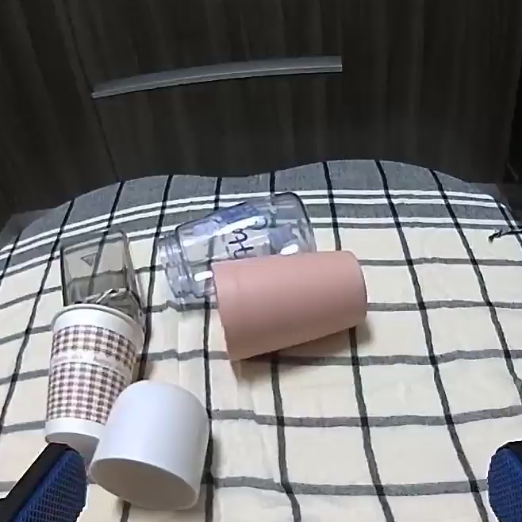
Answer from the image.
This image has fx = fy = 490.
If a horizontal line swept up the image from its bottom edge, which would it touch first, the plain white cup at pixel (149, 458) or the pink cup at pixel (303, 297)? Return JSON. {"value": "the plain white cup"}
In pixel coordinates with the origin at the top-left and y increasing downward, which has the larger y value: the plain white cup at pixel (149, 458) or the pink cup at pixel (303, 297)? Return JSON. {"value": "the plain white cup"}
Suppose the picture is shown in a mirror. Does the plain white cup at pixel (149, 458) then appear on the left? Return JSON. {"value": "no"}
